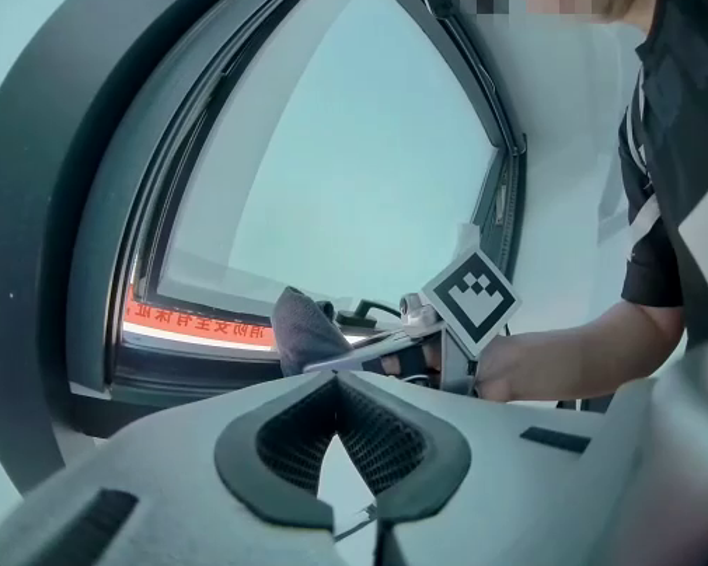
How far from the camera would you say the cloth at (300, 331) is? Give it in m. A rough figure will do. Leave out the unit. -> 0.20
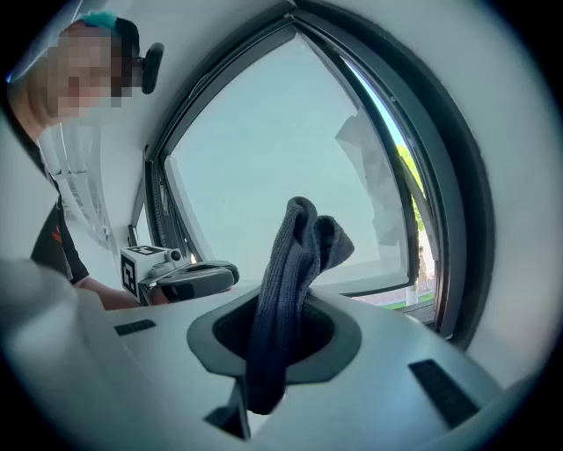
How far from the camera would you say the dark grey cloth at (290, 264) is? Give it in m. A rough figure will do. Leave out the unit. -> 0.08
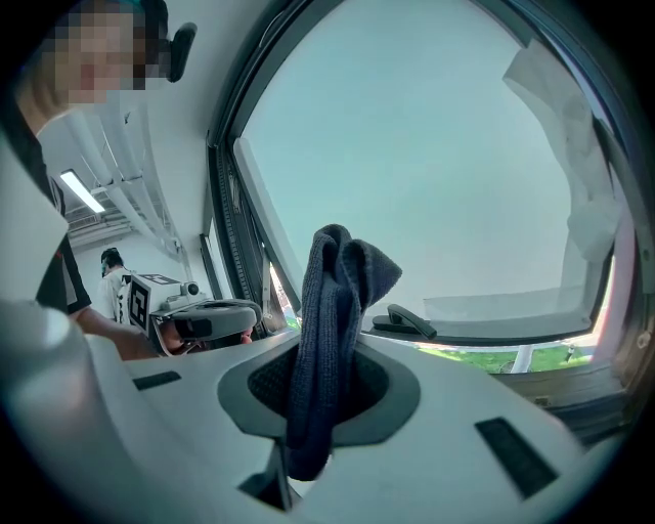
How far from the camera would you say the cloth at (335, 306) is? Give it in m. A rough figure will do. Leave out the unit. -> 0.08
